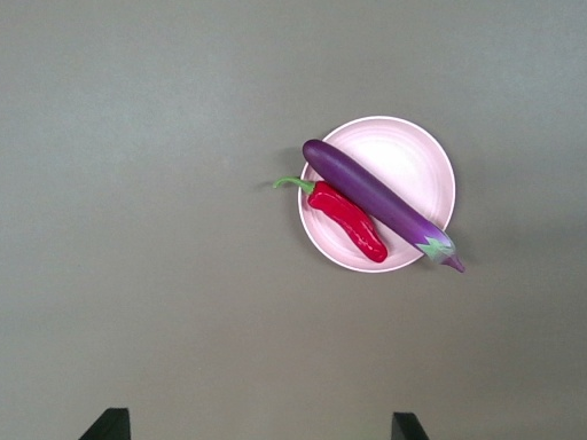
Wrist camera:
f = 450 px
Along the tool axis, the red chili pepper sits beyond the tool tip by 406 millimeters.
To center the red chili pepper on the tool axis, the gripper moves 55 millimeters to the right and 119 millimeters up.
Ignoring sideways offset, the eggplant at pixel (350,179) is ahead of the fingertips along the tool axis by 386 millimeters.
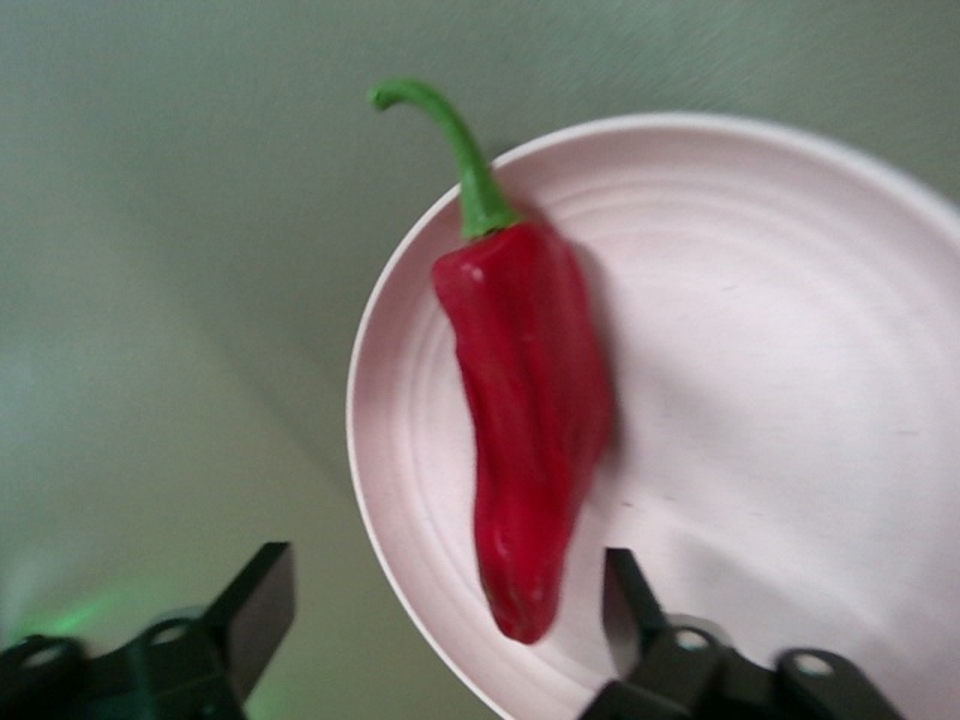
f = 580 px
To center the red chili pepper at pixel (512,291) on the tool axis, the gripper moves 17 millimeters to the right and 82 millimeters up.
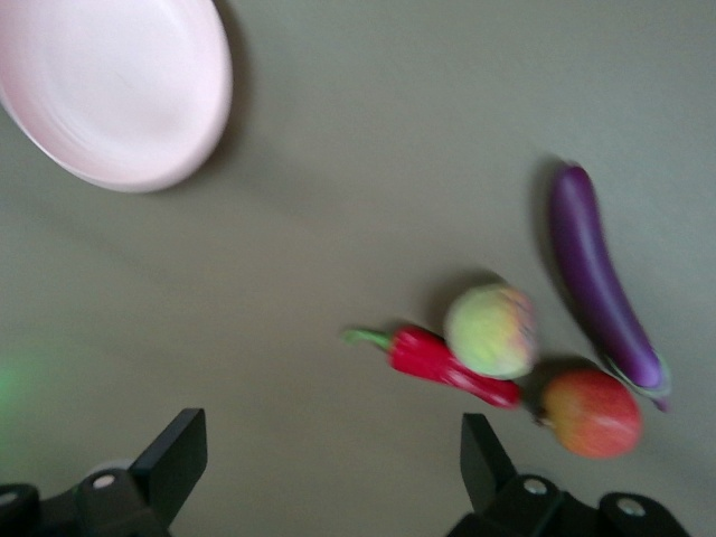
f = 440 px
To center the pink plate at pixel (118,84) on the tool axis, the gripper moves 193 millimeters to the left and 202 millimeters up.
